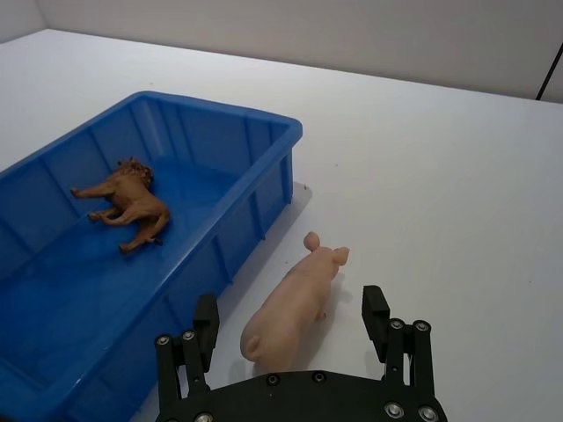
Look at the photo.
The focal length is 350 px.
What depth does the camera see the point at (24, 319) at? Give it in millimeters. Just the number.
240
depth of the box seen at (222, 107)
Give it in millimeters. Just the number.
303
checking depth order, the point at (100, 234) or the point at (445, 152) nearer the camera?
point at (100, 234)
